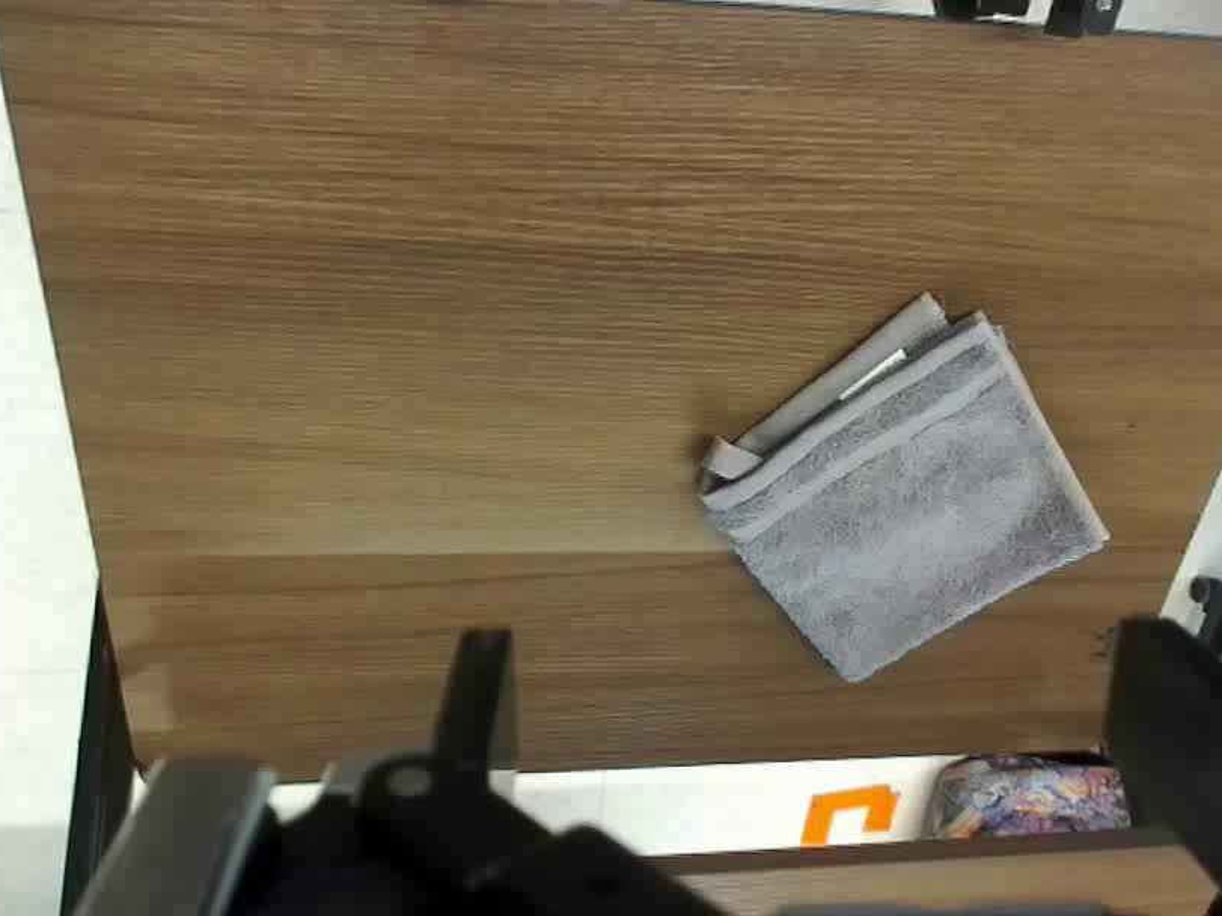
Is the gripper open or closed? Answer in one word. Open
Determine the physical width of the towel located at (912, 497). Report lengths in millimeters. 177 millimetres
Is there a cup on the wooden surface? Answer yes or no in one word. No
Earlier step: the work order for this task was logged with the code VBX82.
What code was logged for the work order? VBX82
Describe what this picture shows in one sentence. A folded grey towel lies on a brown wood-grain tabletop, with dark gripper parts in the foreground and an orange shape and a colourful patterned item beyond the table's edge.
